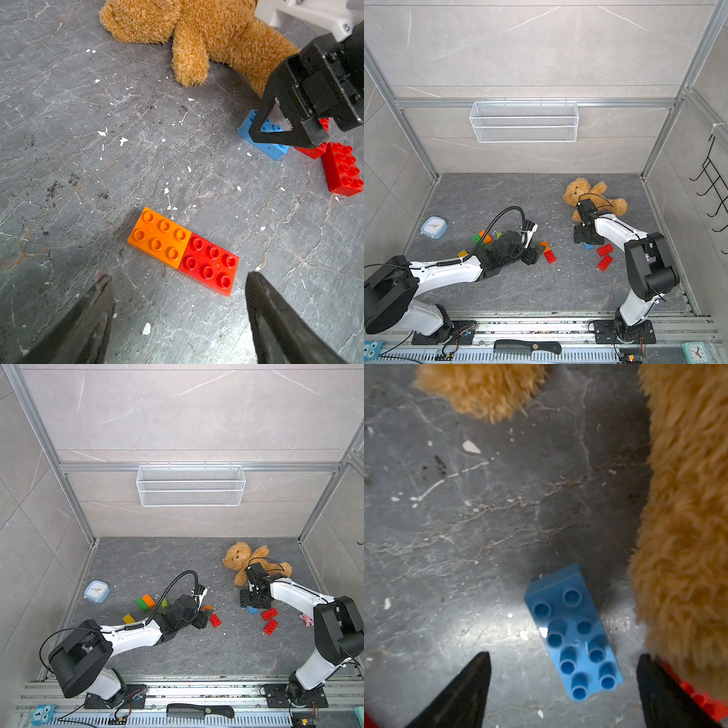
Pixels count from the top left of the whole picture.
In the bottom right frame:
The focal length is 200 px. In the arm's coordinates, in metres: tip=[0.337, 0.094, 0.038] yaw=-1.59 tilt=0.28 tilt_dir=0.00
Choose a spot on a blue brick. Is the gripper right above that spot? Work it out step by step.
Blue brick: at (574, 635)
Spot straight below the gripper: (568, 650)
Error right in the image: about 0.002 m
Error up in the image: about 0.008 m
Image right, in the arm's axes = (cos(yaw), sin(yaw)) = (cos(-1.59), sin(-1.59)) = (-0.019, -1.000)
Image up, in the arm's axes = (-sin(yaw), cos(yaw)) = (1.000, -0.019)
Move = error right * image right + error up * image up = 0.002 * (-0.019, -1.000) + 0.008 * (1.000, -0.019) = (0.008, -0.002) m
Target = tip + move = (0.337, 0.094) + (0.008, -0.002) = (0.345, 0.092) m
Length of the move = sqrt(0.008^2 + (-0.002)^2) = 0.008 m
Lined up (within 0.02 m)? 0.008 < 0.02, so yes
